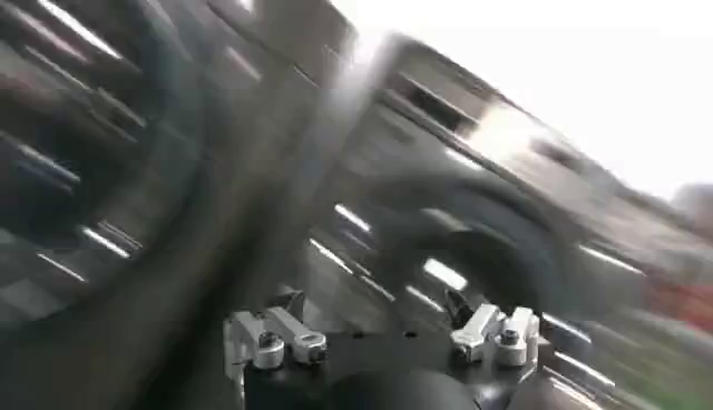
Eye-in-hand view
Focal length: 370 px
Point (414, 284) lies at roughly 0.68 metres from the camera.
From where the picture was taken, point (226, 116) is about 0.65 metres away.
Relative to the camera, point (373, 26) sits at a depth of 0.68 metres.
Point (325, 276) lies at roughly 0.67 metres from the camera.
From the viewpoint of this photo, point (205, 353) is 0.62 metres away.
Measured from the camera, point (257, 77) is 0.65 metres away.
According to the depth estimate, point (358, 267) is 0.67 metres from the camera.
